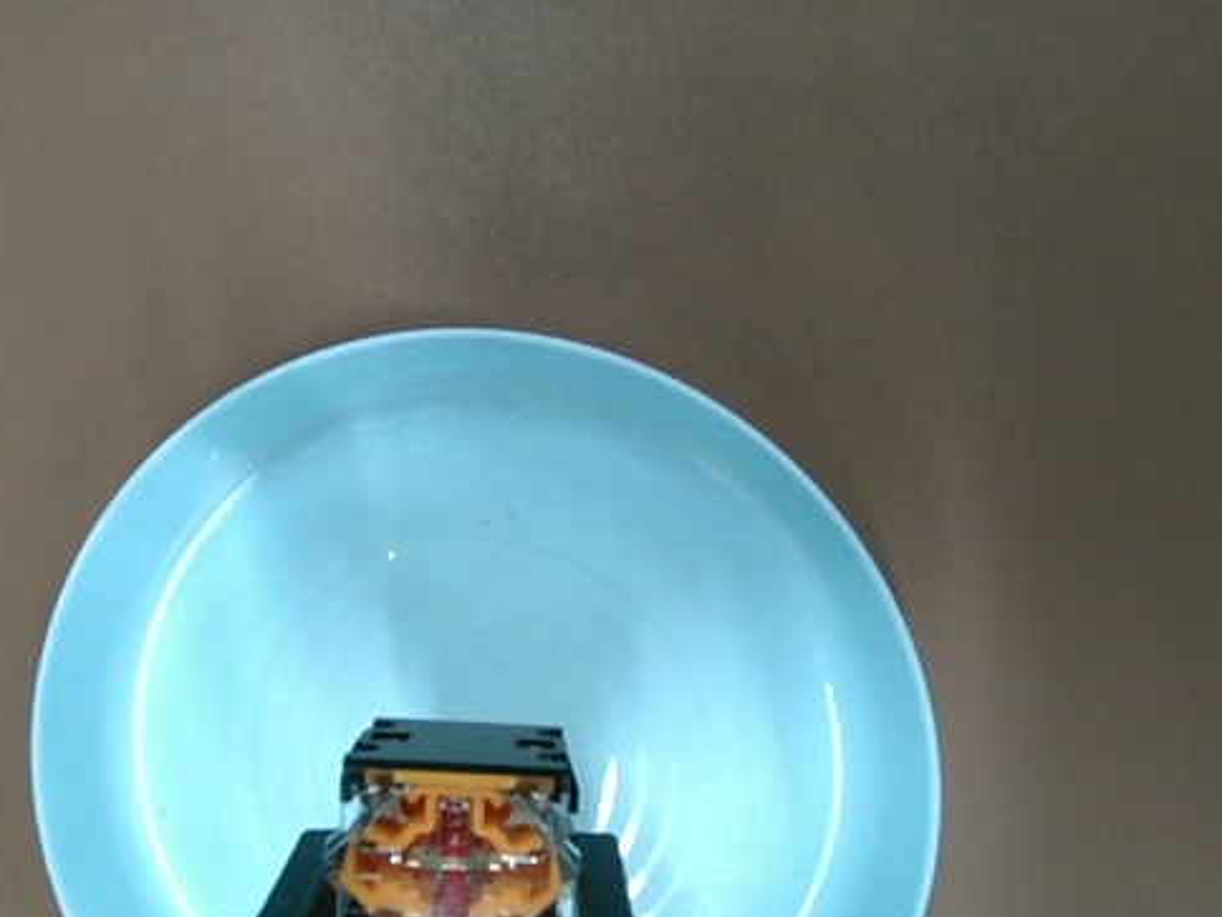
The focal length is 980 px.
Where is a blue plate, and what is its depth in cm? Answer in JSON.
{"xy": [491, 526], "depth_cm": 20.4}
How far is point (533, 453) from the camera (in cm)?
19.9
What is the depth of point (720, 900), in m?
0.207
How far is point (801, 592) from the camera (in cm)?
19.4
